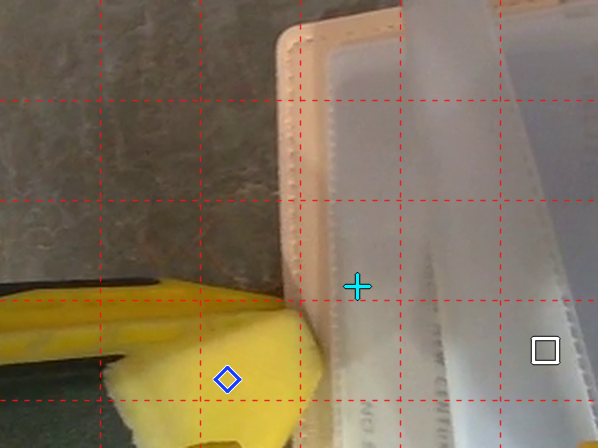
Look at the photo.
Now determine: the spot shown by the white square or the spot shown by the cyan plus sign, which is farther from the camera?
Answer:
The spot shown by the cyan plus sign.
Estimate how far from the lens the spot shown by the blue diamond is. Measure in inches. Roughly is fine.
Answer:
5 inches.
